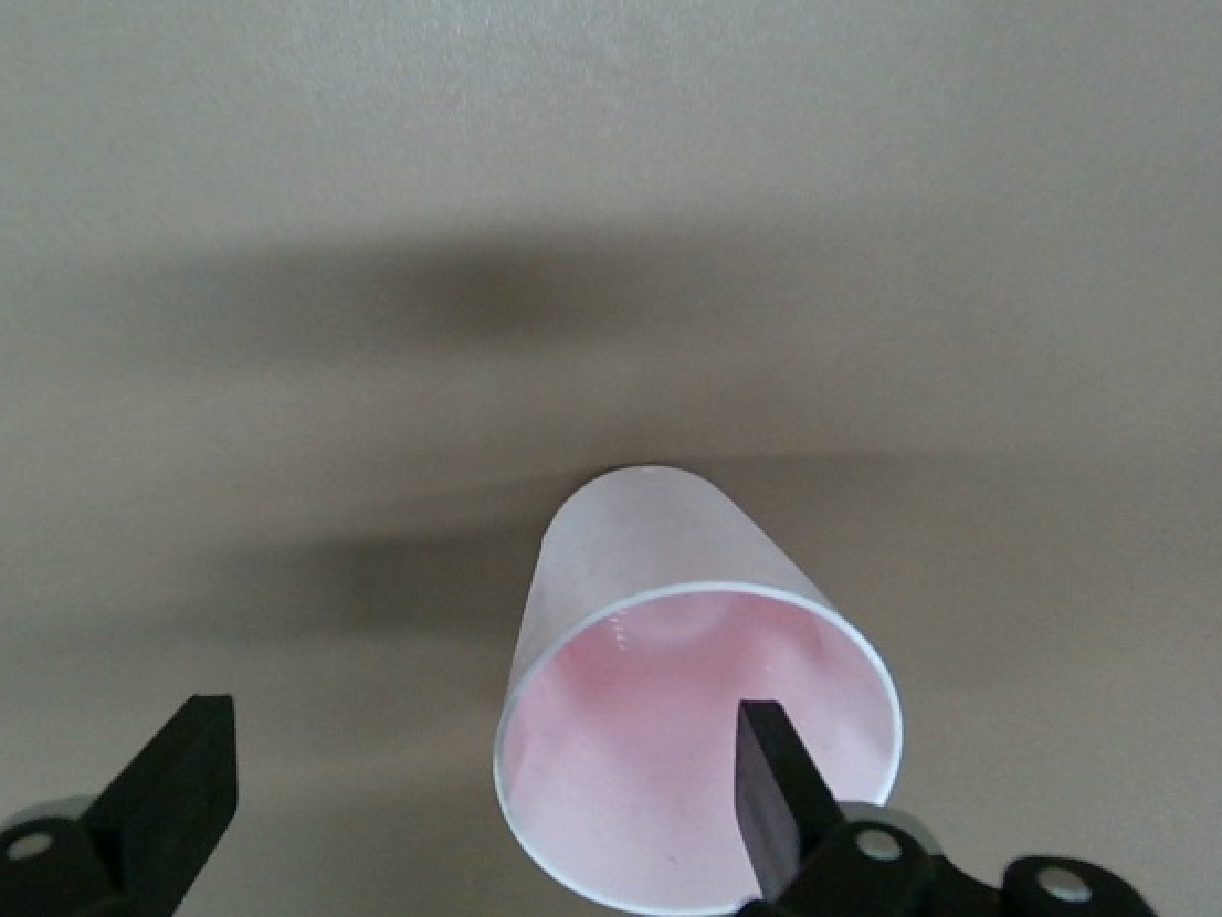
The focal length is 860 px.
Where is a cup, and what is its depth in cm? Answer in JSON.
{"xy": [666, 617], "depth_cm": 23.6}
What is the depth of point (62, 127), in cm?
20.0
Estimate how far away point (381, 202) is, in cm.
20.7
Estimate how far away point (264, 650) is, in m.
0.241
